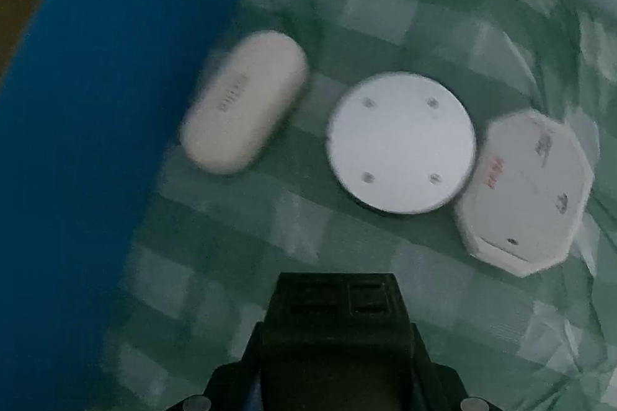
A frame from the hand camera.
Which direction, right or left, would a robot push the white round disc to get it to the blue cardboard box near (66,48)?
(A) right (B) left
(B)
To bring the blue cardboard box near (66,48) over to the white round disc, does the robot need to move it down or up in the image?
(A) down (B) up
(A)
Hey, can you tell me if the white round disc is narrower than 110 millimeters?
(A) Yes (B) No
(A)
